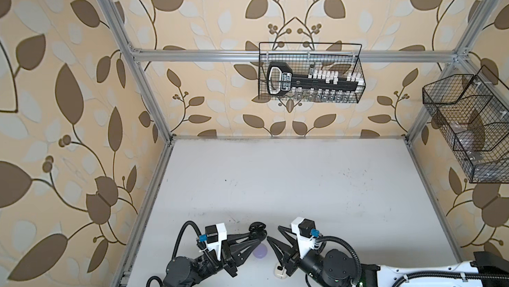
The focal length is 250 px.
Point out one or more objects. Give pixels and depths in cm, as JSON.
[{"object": "black tool in basket", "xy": [280, 80], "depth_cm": 85.1}]
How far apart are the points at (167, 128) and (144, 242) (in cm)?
54.4
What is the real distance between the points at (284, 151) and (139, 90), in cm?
68.2
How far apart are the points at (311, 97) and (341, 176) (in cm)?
38.0
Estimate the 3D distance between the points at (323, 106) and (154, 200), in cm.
81.7
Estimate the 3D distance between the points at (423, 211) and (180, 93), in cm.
109.0
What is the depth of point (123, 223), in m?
0.94
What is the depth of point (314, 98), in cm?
89.1
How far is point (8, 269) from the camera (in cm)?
53.1
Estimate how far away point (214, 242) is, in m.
0.59
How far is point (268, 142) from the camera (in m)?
1.22
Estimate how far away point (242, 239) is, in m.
0.66
